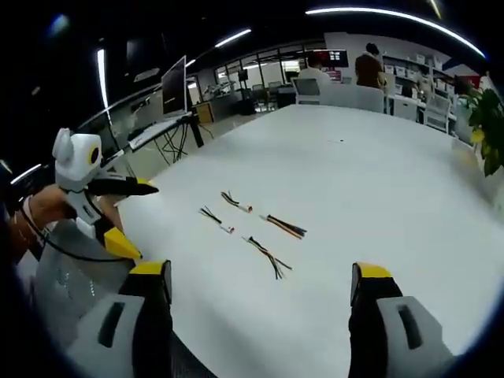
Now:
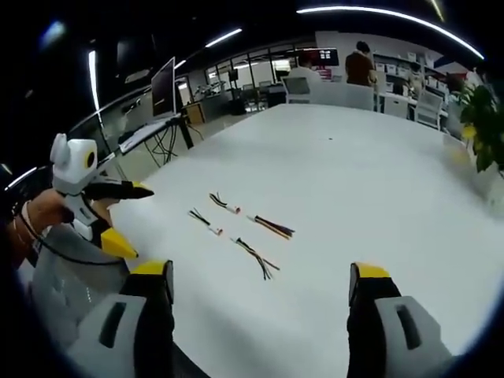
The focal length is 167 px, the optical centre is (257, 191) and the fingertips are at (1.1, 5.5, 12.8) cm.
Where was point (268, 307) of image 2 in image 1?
[278, 306]
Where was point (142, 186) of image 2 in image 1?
[147, 183]
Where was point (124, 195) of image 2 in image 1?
[128, 192]
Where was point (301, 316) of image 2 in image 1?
[310, 316]
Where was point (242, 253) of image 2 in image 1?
[254, 252]
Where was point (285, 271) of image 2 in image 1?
[296, 271]
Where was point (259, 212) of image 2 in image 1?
[271, 211]
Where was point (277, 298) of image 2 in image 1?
[288, 297]
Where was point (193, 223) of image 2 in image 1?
[204, 221]
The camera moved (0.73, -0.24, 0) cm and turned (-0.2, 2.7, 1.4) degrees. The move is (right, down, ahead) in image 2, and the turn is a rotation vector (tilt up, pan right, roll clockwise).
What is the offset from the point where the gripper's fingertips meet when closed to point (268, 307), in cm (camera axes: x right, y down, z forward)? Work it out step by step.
Match in image 1: (278, 306)
Lens distortion: too large to triangulate
Depth by eye ≈ 15.6 cm
Right of the camera ≈ 1.3 cm
Down from the camera ≈ 13.2 cm
Offset = (right, down, depth) - fingertips = (1.3, 13.2, 15.6) - (1.1, 5.5, 12.8) = (0.2, 7.7, 2.8) cm
Would closing now pinch that exact spot? no
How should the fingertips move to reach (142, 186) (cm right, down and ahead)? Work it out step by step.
Match in image 1: (147, 183)
Lens distortion: too large to triangulate
Depth by eye ≈ 25.4 cm
Right of the camera ≈ -21.2 cm
Down from the camera ≈ -1.0 cm
Offset = (right, down, depth) - fingertips = (-21.2, -1.0, 25.4) - (1.1, 5.5, 12.8) = (-22.3, -6.5, 12.6) cm
Would closing now pinch that exact spot? no
